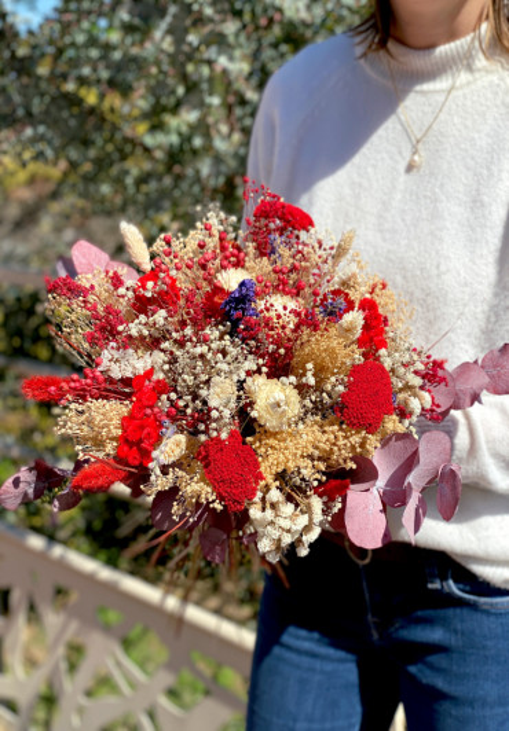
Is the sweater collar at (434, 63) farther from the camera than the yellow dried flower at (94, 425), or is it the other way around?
sweater collar
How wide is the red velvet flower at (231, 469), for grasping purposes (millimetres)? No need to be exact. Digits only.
66
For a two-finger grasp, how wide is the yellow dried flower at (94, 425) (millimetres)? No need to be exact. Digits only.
52
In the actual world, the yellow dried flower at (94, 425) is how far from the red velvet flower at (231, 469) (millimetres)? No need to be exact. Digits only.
148
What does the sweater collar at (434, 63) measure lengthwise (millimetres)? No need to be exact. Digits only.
150
